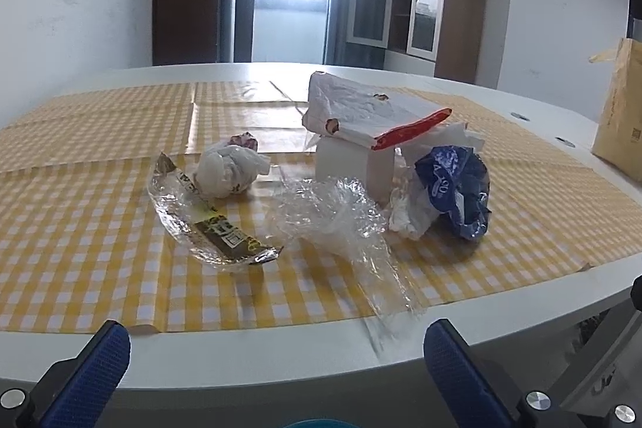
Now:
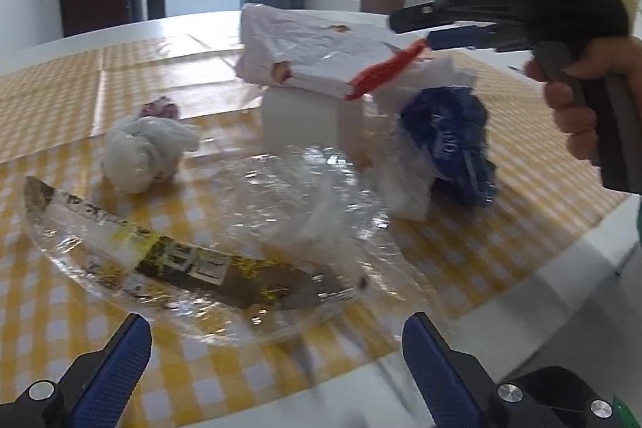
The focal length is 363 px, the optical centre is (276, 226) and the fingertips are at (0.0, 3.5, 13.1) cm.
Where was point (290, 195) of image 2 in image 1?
[322, 207]
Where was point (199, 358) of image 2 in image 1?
[244, 295]
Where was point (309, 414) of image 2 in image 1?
[309, 338]
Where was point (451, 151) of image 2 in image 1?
[444, 192]
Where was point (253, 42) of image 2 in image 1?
[315, 101]
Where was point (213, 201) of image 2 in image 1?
[272, 210]
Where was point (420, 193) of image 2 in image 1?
[420, 222]
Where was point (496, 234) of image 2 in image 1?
[481, 261]
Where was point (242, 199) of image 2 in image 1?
[291, 206]
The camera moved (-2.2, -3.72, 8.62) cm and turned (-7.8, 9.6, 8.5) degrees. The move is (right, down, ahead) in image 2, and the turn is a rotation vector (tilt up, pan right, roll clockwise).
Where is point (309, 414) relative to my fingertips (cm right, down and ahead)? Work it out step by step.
In image 1: (309, 338)
Lens distortion: too large to triangulate
Depth ~ 12.6 cm
Right of the camera ~ 1.3 cm
Down from the camera ~ 7.2 cm
Offset = (right, down, depth) - fingertips = (1.3, 7.2, 12.6) - (0.0, 3.5, 13.1) = (1.3, 3.7, -0.5) cm
Between the fingers? no
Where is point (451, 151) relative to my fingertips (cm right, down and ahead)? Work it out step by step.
In image 1: (444, 192)
Lens distortion: large, but it mostly cancels out here
With the camera's turn undone = (444, 192) rotated by (7.8, -9.6, -8.5) degrees = (368, 125)
Parallax in x = 368 - 451 = -83 px
Pixels from centre = 368 - 276 = 92 px
Depth = (focal length * move right - pixels from centre * move ahead) / parallax = (363 * (-2.2) - 92 * 8.62) / (-83) = (-798.6 - 793.04) / (-83) = -1591.64 / (-83) = 19.2 cm
Right of the camera ~ 10.3 cm
Down from the camera ~ -4.4 cm
Offset = (right, down, depth) - fingertips = (10.3, -4.4, 19.2) - (0.0, 3.5, 13.1) = (10.3, -7.9, 6.1) cm
Between the fingers? no
